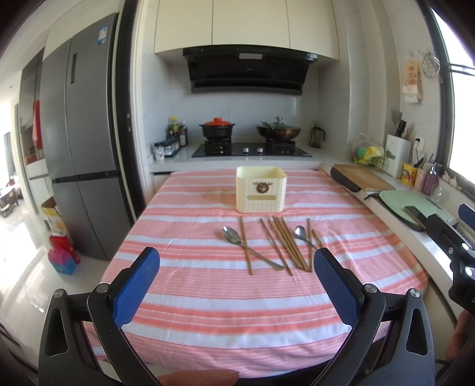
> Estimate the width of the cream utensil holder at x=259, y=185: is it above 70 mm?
Yes
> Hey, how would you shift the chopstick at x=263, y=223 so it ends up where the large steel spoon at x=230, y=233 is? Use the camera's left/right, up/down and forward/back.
99 mm to the left, 21 mm down, 58 mm back
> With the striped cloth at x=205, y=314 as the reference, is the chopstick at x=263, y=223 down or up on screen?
Up
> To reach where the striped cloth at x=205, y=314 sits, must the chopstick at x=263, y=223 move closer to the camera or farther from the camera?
Closer
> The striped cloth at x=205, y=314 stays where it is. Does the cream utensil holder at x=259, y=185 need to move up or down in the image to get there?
Down
